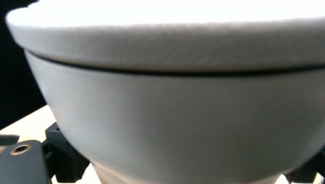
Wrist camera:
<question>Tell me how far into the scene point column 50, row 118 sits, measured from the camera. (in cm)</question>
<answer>Depth: 45.8 cm.</answer>
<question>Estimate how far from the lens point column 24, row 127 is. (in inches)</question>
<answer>Its depth is about 17.2 in.</answer>
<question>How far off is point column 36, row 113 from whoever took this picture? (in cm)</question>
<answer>Depth: 48.6 cm.</answer>
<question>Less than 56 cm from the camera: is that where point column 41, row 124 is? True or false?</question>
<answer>true</answer>
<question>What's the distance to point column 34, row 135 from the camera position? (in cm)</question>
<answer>I'd estimate 40.8 cm.</answer>
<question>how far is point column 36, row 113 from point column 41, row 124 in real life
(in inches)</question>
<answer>Close to 2.7 in.</answer>
